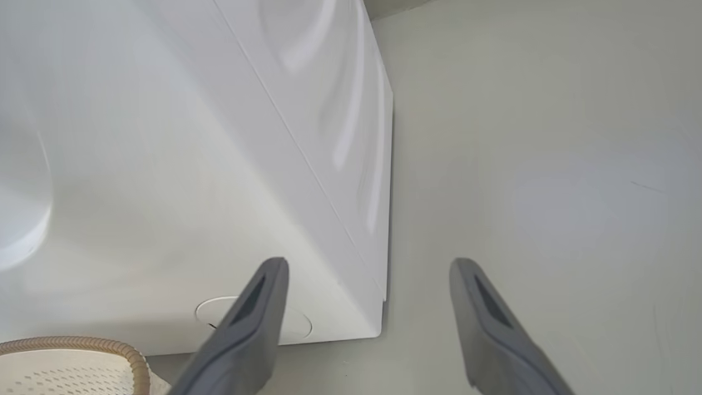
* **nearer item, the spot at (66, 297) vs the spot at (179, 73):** The spot at (179, 73)
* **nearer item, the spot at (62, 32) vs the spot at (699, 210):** The spot at (62, 32)
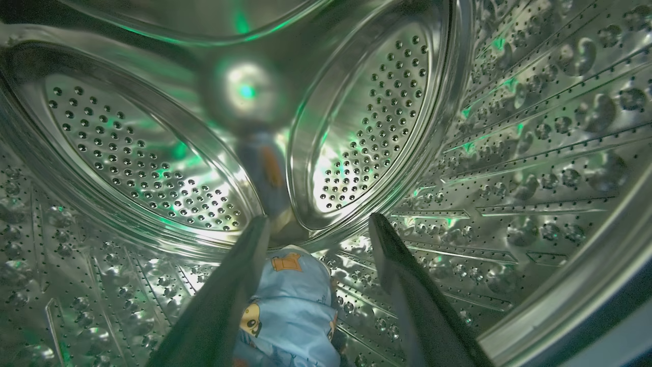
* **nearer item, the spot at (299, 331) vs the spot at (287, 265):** The spot at (299, 331)
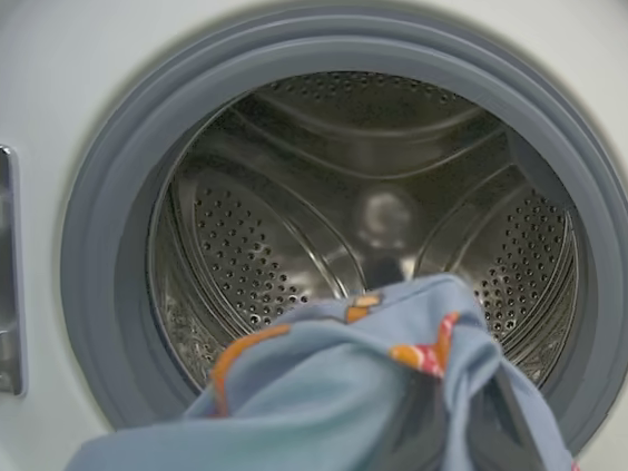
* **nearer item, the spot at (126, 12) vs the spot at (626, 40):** The spot at (626, 40)
